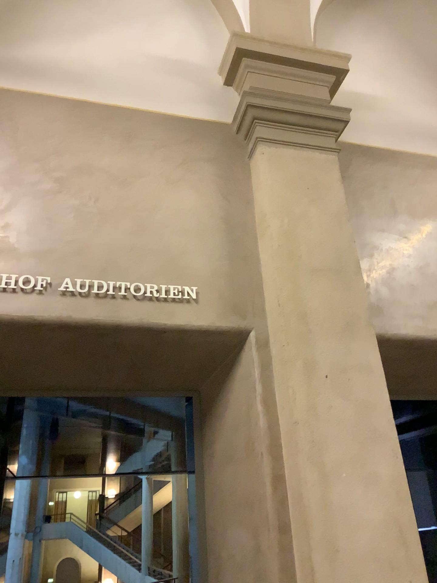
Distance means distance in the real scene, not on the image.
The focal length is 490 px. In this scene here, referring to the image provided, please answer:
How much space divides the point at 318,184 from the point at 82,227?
1.44 m

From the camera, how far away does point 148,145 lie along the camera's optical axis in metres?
3.01

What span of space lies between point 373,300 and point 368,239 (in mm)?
417

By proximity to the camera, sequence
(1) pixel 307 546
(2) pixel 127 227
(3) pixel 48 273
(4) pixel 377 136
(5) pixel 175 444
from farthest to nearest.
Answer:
1. (4) pixel 377 136
2. (5) pixel 175 444
3. (2) pixel 127 227
4. (3) pixel 48 273
5. (1) pixel 307 546

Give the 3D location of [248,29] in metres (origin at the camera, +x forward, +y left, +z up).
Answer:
(3.46, -0.22, 1.82)

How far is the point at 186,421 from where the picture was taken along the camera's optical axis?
296 centimetres

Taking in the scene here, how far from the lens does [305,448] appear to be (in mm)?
2203

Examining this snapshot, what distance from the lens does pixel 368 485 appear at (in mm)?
2197

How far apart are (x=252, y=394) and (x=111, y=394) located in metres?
0.92

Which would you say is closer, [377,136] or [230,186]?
[230,186]

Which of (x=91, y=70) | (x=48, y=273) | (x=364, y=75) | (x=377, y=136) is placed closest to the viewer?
(x=48, y=273)

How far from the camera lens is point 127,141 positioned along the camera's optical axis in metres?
2.98

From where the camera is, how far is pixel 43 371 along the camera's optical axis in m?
2.62

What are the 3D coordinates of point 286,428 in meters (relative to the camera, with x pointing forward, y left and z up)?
(2.23, -0.32, -0.66)

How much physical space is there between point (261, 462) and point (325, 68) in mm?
2627

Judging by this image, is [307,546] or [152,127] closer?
[307,546]

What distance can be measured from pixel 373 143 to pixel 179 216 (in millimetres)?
1684

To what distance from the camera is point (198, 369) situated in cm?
281

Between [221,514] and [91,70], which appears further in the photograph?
[91,70]

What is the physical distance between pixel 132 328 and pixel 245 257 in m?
0.79

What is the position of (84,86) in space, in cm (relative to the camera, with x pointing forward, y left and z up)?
(309, 85, 127)

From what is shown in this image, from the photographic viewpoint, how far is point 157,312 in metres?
2.52

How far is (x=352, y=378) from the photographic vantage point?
243 centimetres
